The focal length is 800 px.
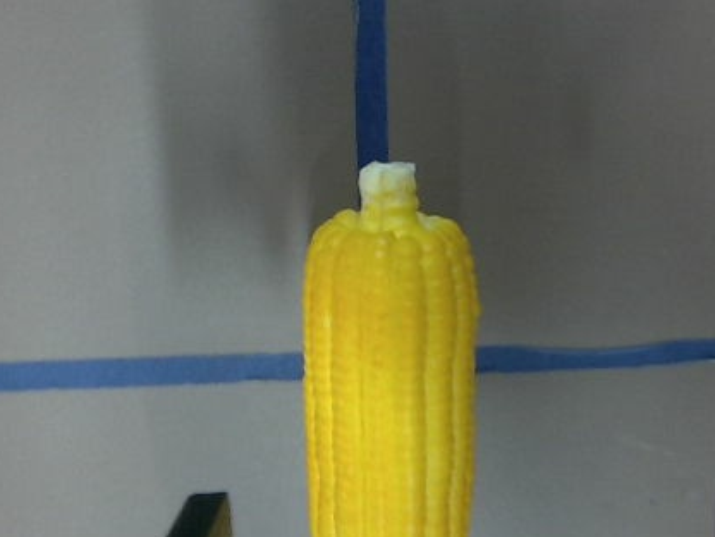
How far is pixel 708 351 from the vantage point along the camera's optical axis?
26.9 centimetres

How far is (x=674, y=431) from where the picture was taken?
27.5cm

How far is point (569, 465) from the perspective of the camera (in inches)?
10.94

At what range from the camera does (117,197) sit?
0.253m

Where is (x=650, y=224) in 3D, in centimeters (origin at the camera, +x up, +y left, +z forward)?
(1.4, -9.7, 25.8)

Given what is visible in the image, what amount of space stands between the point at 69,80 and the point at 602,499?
0.225 meters

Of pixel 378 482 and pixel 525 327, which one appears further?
pixel 525 327

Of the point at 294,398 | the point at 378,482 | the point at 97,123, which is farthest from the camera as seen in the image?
the point at 294,398

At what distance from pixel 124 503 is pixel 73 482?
18mm

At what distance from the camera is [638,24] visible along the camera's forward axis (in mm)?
242

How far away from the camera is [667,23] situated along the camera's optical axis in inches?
9.54

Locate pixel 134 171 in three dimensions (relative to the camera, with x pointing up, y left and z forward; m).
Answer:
(0.030, 0.069, 0.252)

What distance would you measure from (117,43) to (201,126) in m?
0.035

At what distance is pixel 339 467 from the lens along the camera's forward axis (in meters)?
0.230

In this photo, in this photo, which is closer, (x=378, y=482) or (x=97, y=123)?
(x=378, y=482)

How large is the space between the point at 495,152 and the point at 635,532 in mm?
146

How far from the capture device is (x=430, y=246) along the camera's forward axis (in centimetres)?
21.7

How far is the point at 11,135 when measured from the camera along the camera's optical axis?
24.8cm

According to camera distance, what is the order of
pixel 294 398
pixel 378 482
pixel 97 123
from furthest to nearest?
pixel 294 398 → pixel 97 123 → pixel 378 482

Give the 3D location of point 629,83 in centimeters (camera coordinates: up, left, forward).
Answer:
(5.9, -8.7, 24.7)

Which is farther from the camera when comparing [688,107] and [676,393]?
[676,393]

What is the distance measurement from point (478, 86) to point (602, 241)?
66mm

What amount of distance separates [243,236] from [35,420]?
3.62 inches
